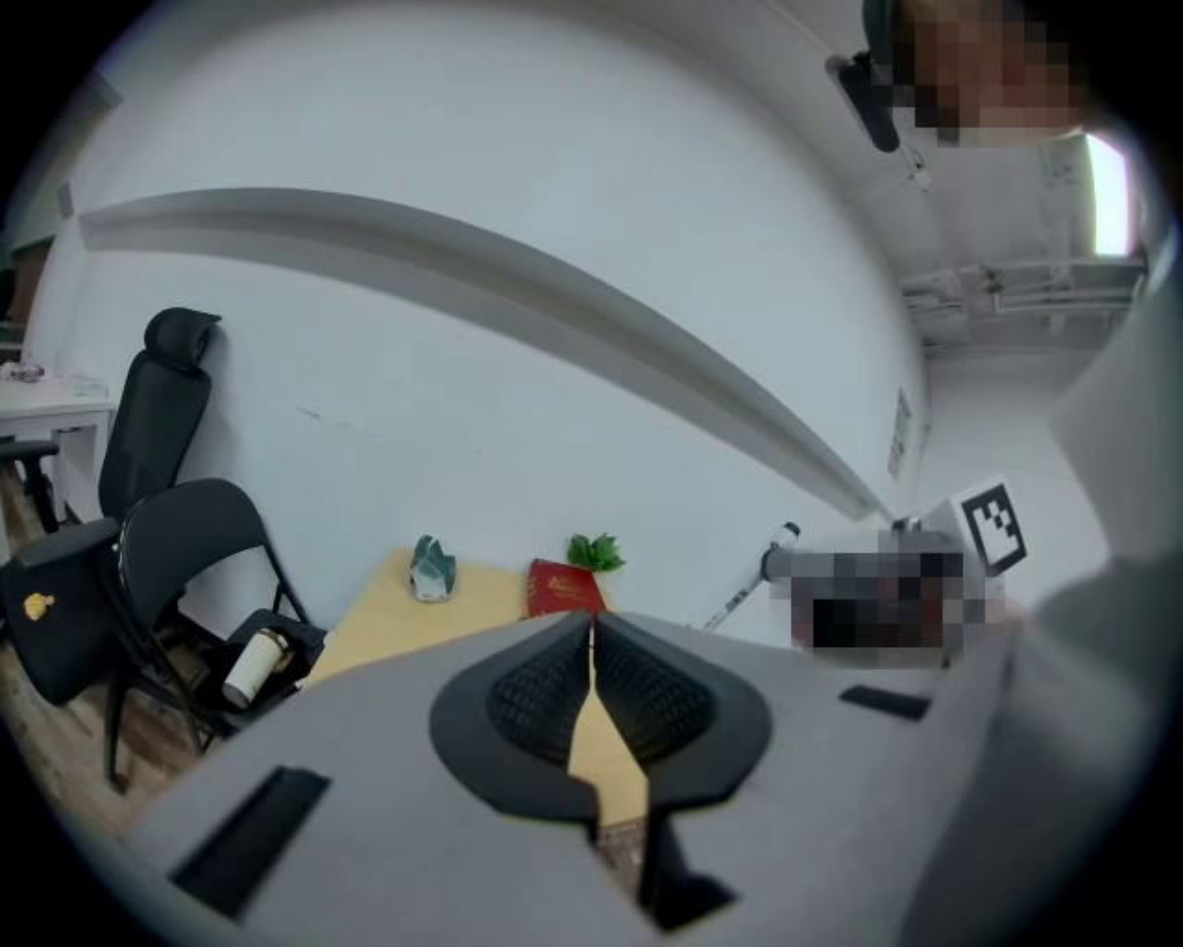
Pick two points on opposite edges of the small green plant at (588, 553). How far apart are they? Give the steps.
Real size ≈ 15.3 cm
Edges: (568, 553), (618, 553)
Apparent size = 618 − 568 = 50 px
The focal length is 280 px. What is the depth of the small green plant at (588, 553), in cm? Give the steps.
Distance from the camera = focal length × real size / apparent size = 280 × 15.3 / 50 = 85.7 cm
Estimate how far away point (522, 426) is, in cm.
70.2
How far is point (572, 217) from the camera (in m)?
0.495
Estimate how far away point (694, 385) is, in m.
0.849
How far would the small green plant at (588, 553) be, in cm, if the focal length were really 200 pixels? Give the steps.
Distance from the camera = focal length × real size / apparent size = 200 × 15.3 / 50 = 61.2 cm
